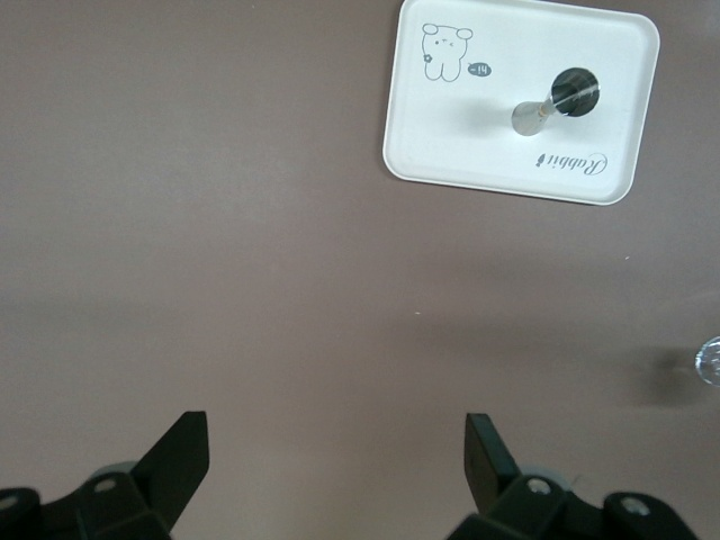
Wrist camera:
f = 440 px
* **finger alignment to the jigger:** right 8.3 inches / up 8.2 inches
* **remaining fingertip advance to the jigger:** 10.5 inches
